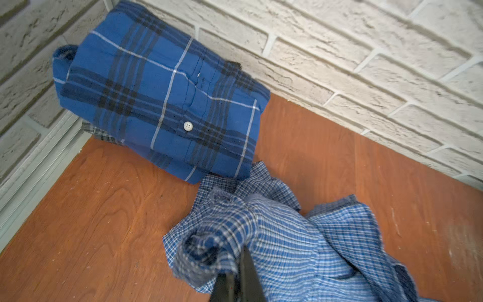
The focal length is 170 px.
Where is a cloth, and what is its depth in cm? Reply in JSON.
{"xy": [141, 80], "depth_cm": 21.6}
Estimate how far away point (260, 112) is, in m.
0.267
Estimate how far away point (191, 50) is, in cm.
24.7
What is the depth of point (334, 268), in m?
0.174
